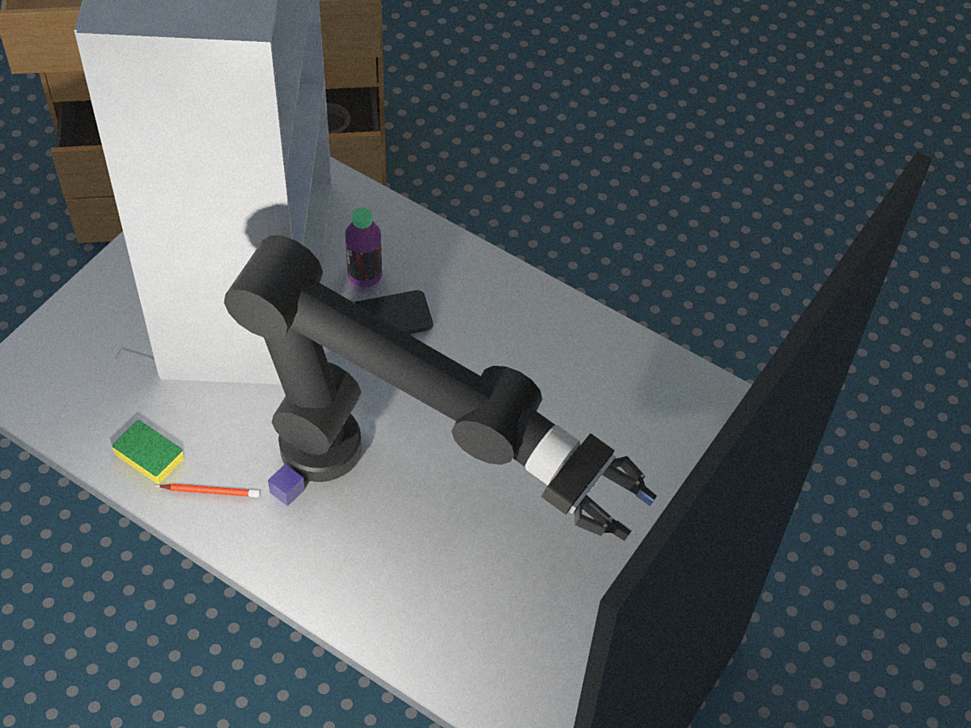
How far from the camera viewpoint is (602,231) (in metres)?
3.474

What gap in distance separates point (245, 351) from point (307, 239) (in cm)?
28.7

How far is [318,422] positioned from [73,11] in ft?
3.520

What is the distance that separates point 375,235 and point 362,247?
0.088ft

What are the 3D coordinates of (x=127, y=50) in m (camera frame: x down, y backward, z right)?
(-0.356, -1.738, -0.406)

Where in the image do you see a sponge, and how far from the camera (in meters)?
[148,451], 2.168 meters

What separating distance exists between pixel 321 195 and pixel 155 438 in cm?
52.4

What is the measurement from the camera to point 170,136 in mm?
1850

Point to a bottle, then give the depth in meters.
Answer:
(363, 249), 2.312 meters

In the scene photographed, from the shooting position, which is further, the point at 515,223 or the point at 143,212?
the point at 515,223

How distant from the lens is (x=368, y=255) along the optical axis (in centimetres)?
232.5

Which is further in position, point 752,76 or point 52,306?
point 752,76

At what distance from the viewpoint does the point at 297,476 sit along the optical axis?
7.032ft

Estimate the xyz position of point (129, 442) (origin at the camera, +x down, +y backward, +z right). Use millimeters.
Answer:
(112, -2175, -505)

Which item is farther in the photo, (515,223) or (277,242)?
(515,223)

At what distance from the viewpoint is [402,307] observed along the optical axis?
7.725 ft

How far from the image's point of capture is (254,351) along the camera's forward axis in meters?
2.207

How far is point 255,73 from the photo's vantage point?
69.28 inches

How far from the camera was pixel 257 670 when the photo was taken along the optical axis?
9.285ft
